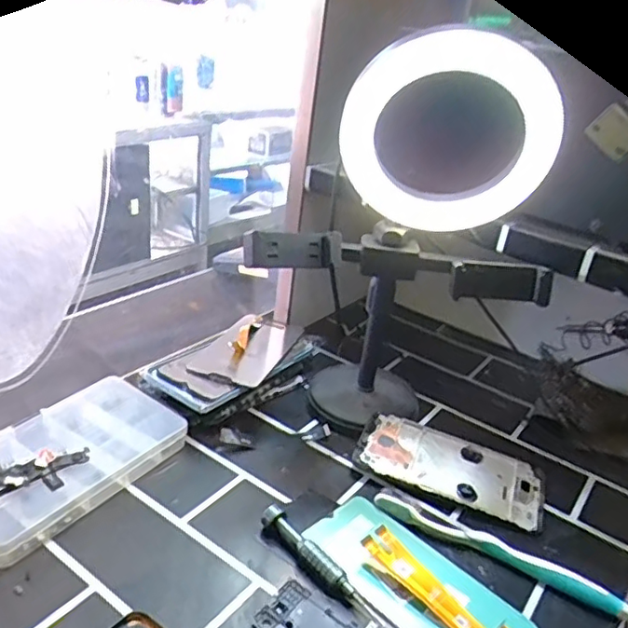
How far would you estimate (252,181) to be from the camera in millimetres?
2184

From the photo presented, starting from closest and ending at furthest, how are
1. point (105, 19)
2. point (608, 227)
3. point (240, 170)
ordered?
point (608, 227) < point (105, 19) < point (240, 170)

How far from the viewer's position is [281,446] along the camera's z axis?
53.6 centimetres

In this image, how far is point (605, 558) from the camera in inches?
18.66

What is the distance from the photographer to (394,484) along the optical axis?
19.46 inches

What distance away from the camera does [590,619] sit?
0.415 m

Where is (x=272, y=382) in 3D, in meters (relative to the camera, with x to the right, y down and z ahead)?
(-0.040, 0.067, 0.594)

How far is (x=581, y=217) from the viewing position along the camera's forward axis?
48.2cm

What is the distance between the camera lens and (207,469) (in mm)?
503

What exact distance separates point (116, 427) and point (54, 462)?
0.077 m

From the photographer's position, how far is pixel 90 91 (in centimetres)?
180.6

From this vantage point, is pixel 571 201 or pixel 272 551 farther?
pixel 571 201

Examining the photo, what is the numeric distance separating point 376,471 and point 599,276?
0.233 meters

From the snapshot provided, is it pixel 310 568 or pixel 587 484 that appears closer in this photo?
pixel 310 568

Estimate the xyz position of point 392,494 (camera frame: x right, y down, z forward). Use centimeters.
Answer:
(6.3, 14.4, 48.8)

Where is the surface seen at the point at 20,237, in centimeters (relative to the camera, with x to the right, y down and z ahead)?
(-21.6, -5.7, 45.0)

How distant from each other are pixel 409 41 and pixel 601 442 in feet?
1.285

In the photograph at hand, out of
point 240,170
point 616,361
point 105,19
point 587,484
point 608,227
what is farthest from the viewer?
point 240,170

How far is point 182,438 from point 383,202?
0.834ft

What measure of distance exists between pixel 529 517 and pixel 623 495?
113 millimetres

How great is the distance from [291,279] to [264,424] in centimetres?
17.8

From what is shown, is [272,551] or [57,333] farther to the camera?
[57,333]

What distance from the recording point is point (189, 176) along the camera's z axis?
1.881 metres
